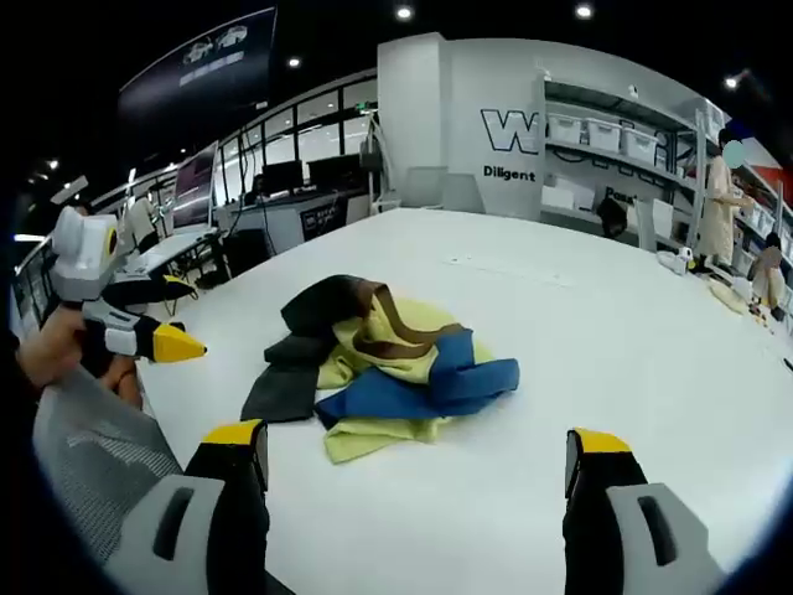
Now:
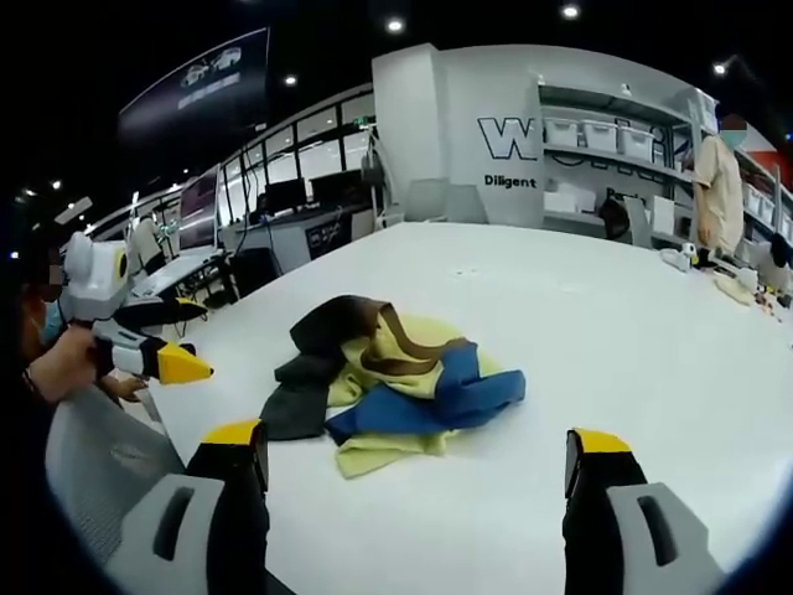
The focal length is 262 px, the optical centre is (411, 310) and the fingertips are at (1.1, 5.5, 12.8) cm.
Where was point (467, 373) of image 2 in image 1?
[462, 359]
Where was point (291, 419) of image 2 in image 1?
[280, 400]
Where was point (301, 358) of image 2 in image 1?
[292, 339]
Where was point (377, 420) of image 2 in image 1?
[367, 404]
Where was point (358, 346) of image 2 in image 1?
[351, 327]
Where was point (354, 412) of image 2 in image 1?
[345, 395]
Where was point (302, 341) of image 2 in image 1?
[294, 321]
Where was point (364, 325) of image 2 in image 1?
[358, 306]
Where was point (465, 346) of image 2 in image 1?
[460, 332]
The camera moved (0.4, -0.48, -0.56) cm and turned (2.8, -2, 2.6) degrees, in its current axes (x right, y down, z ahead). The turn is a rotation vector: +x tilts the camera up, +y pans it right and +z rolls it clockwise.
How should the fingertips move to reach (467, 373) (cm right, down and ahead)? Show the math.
Match in image 1: (462, 359)
Lens distortion: small
Corrected for the turn = (462, 359) rotated by (-2.8, 2, -2.6) degrees = (475, 370)
Parallax in x = 475 - 467 = 8 px, too small to triangulate
Depth by eye: about 20.7 cm
Right of the camera: about 4.6 cm
Down from the camera: about 5.2 cm
From the fingertips = (right, down, depth) - fingertips = (4.6, 5.2, 20.7) - (1.1, 5.5, 12.8) = (3.5, -0.3, 7.9) cm
Is that point where the fingertips would close? no
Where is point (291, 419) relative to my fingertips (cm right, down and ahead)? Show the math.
Match in image 1: (280, 400)
Lens distortion: too large to triangulate
Depth by eye: about 23.4 cm
Right of the camera: about -12.4 cm
Down from the camera: about 11.3 cm
From the fingertips = (right, down, depth) - fingertips = (-12.4, 11.3, 23.4) - (1.1, 5.5, 12.8) = (-13.5, 5.8, 10.6) cm
Is that point where the fingertips would close? no
